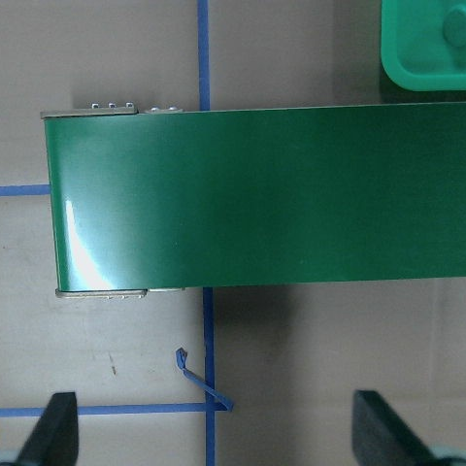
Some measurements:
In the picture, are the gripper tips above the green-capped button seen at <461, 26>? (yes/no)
no
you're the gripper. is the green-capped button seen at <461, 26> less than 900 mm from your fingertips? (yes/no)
yes
